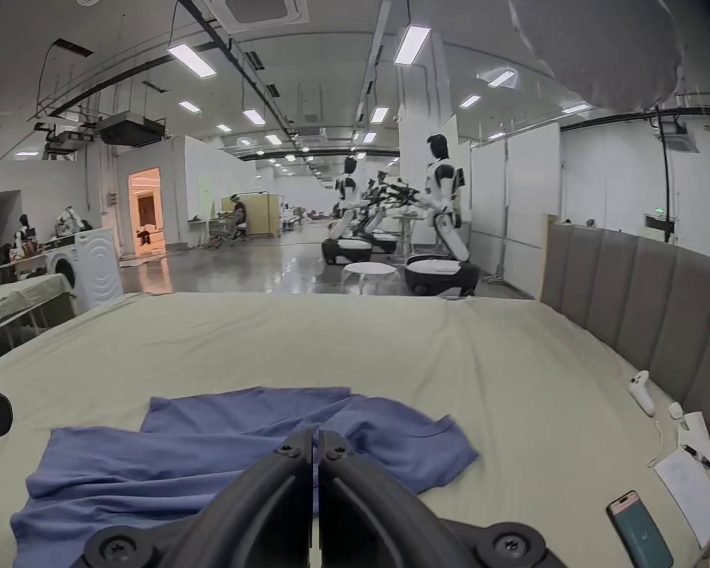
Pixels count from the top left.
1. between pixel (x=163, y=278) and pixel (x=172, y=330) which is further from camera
pixel (x=163, y=278)
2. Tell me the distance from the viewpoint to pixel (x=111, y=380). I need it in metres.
roughly 0.42 metres
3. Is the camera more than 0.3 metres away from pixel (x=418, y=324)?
yes
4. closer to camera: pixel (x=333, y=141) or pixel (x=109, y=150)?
pixel (x=109, y=150)
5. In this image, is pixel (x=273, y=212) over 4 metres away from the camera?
yes
